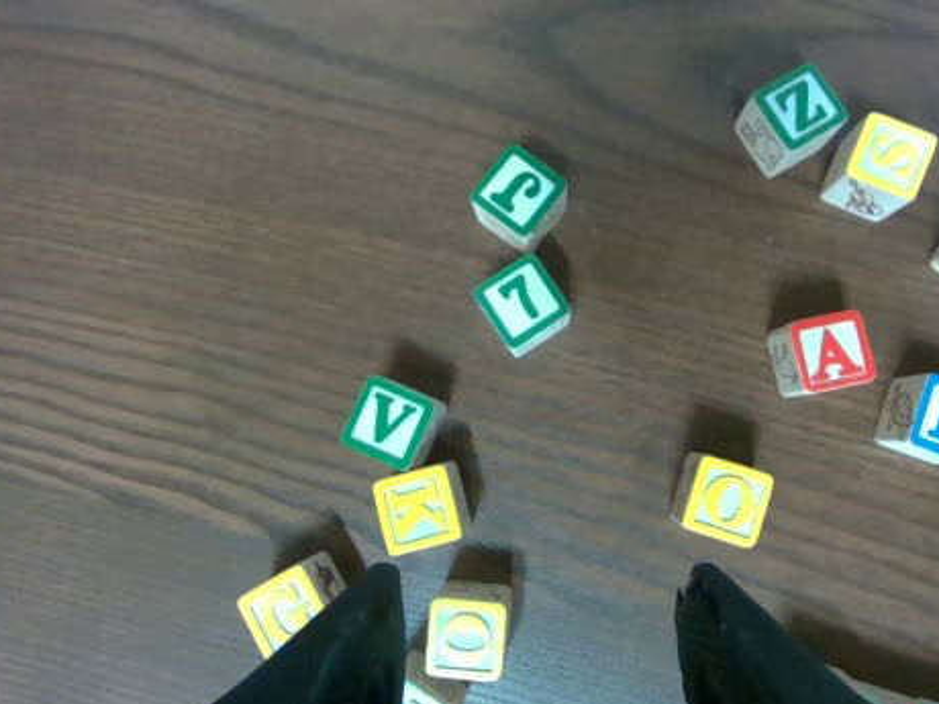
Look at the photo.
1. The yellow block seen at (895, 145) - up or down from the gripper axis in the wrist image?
up
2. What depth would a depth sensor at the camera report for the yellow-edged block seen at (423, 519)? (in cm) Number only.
26
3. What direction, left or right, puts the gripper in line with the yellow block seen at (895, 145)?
right
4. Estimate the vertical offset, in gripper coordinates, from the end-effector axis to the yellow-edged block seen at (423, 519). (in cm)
down: 10
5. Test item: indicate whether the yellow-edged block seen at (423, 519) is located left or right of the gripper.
left
